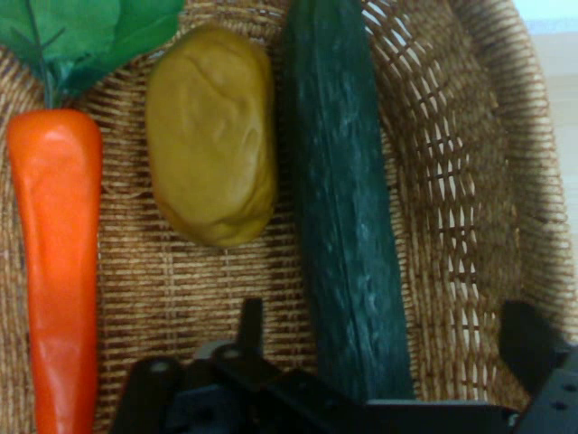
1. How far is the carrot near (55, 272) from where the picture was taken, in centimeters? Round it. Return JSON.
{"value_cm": 24}
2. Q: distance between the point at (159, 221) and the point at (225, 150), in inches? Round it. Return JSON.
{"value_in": 3}
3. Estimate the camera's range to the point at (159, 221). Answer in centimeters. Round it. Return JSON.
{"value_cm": 27}
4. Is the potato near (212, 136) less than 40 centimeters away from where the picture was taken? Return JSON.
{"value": true}
